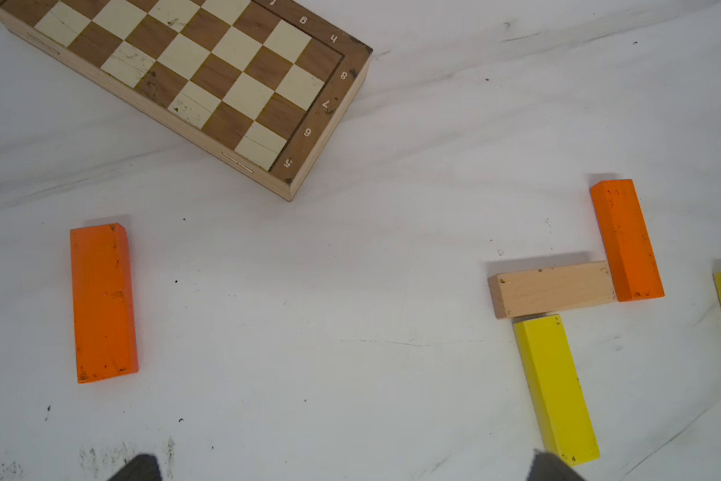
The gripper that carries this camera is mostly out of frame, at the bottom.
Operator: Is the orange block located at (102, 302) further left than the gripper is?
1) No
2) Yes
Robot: 2
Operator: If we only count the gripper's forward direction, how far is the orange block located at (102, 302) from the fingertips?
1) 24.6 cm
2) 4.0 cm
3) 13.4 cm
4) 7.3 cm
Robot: 3
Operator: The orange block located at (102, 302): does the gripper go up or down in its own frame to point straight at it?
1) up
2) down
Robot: 2
